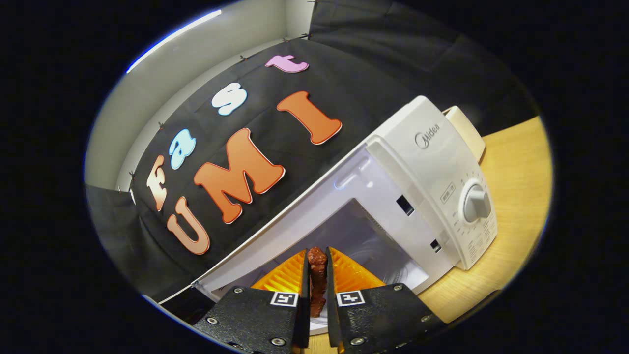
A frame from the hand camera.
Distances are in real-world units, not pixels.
As the crow flies, pixel (355,122) to pixel (430,217) is 55.0 cm.
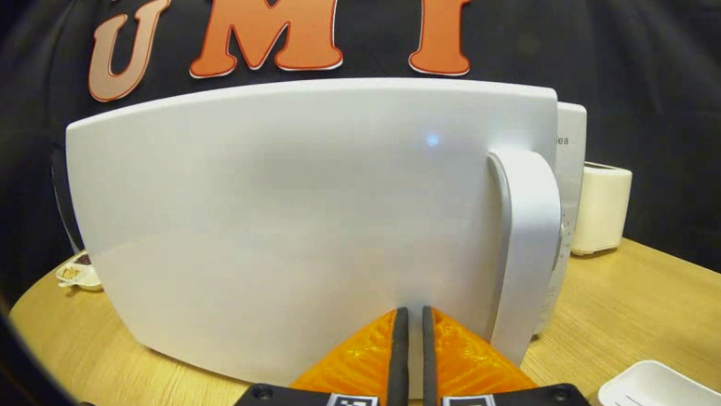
As the crow flies, pixel (532,147) to pixel (263,314) is 18.2 cm.
